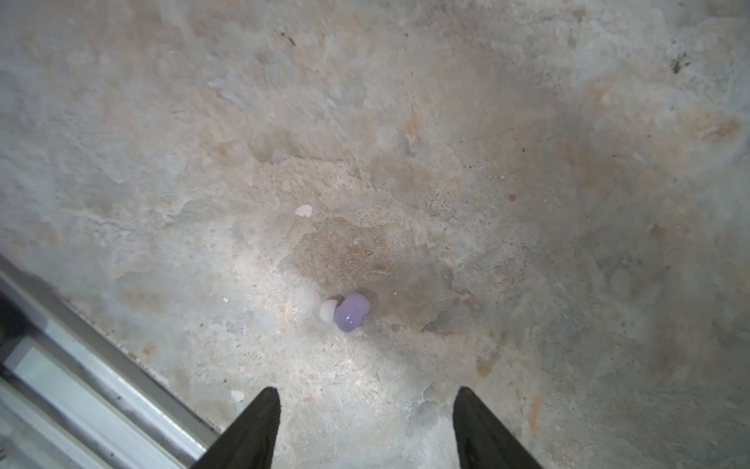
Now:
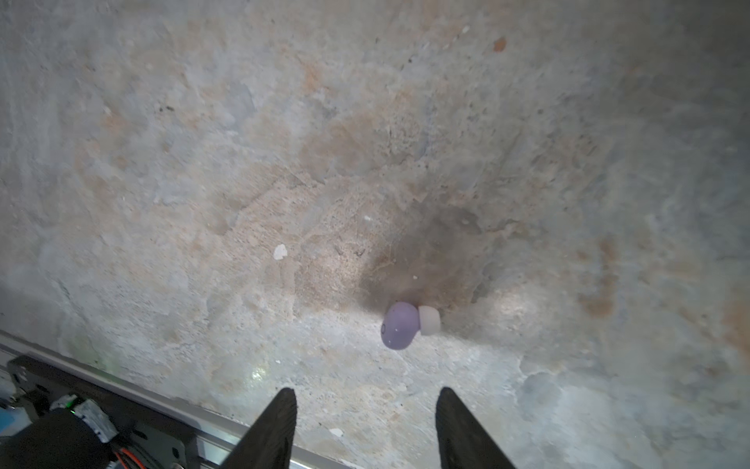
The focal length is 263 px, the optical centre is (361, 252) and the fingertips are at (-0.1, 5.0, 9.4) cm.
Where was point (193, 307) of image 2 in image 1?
[164, 196]
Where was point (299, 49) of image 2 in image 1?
[416, 103]
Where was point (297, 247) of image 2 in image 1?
[321, 217]
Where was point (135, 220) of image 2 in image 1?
[167, 78]
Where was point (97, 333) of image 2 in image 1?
out of view
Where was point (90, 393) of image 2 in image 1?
out of view
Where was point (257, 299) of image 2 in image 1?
[250, 234]
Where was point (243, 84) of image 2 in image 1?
[365, 84]
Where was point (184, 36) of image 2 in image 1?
[345, 18]
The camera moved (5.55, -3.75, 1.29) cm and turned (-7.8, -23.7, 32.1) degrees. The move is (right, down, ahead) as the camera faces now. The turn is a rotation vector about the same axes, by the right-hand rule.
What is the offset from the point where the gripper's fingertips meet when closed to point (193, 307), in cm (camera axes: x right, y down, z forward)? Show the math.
Same point in image 1: (164, 196)
Lens distortion: small
Without the rotation = (164, 196) rotated by (7.8, 23.7, -32.1) degrees = (286, 241)
Parallax in x = 286 - 193 = 93 px
Pixels from centre = 286 - 361 = -75 px
Depth = (focal length * move right - pixels from centre * move ahead) / parallax = (263 * 5.55 - (-75) * 1.29) / 93 = (1459.65 - (-96.75)) / 93 = 1556.4 / 93 = 16.7 cm
Right of the camera: about -10.6 cm
Down from the camera: about 3.2 cm
From the fingertips = (right, down, depth) - fingertips = (-10.6, 3.2, 16.7) - (-0.1, 5.0, 9.4) = (-10.5, -1.8, 7.3) cm
Is that point where the fingertips would close? no
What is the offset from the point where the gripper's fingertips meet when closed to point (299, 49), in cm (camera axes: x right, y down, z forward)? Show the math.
Same point in image 1: (416, 103)
Lens distortion: small
Without the rotation = (416, 103) rotated by (7.8, 23.7, -32.1) degrees = (425, -11)
Parallax in x = 425 - 299 = 126 px
Pixels from centre = 425 - 361 = 64 px
Depth = (focal length * move right - pixels from centre * move ahead) / parallax = (263 * 5.55 - 64 * 1.29) / 126 = (1459.65 - 82.56) / 126 = 1377.09 / 126 = 10.9 cm
Right of the camera: about -2.6 cm
Down from the camera: about -7.9 cm
From the fingertips = (right, down, depth) - fingertips = (-2.6, -7.9, 10.9) - (-0.1, 5.0, 9.4) = (-2.5, -12.9, 1.5) cm
Is that point where the fingertips would close? no
